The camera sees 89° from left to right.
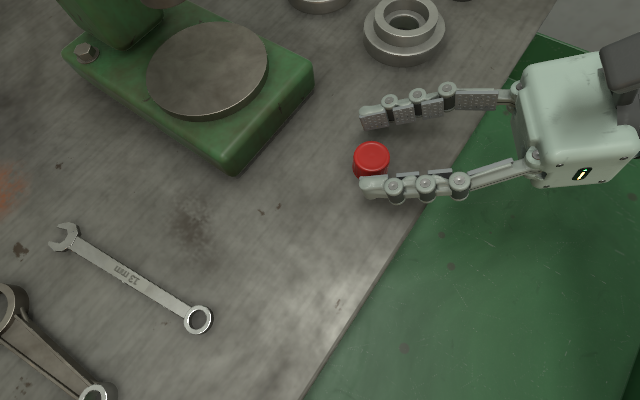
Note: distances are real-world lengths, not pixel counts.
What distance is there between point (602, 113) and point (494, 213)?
256 mm

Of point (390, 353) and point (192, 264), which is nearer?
point (192, 264)

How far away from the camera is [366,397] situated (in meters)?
0.375

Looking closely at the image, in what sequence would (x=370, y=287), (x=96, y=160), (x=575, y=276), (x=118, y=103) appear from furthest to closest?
(x=575, y=276) → (x=118, y=103) → (x=96, y=160) → (x=370, y=287)

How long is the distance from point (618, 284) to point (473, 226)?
17.8 cm

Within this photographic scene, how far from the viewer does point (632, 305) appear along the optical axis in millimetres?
393

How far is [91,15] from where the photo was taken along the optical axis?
300 millimetres

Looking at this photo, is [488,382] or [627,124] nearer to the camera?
[627,124]

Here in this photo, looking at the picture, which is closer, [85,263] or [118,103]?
[85,263]

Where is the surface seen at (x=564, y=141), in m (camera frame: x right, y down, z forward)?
(0.159, -0.038, 0.212)

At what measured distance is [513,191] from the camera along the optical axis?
0.459 metres

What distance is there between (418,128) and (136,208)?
290 millimetres

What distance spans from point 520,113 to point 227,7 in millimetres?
371

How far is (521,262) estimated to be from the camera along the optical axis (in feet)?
1.382

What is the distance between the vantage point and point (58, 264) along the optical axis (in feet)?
0.989

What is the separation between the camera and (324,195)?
12.20 inches

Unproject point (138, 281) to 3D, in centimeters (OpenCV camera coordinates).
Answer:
(-15.8, 7.1, 28.5)

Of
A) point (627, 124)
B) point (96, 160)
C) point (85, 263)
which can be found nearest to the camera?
point (627, 124)

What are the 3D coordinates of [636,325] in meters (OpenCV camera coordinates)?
(0.372, 0.148, 0.385)

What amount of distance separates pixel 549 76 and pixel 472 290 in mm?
272

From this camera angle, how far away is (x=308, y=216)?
0.303 metres

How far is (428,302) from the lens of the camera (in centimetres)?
41.0

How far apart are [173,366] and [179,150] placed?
0.203 meters
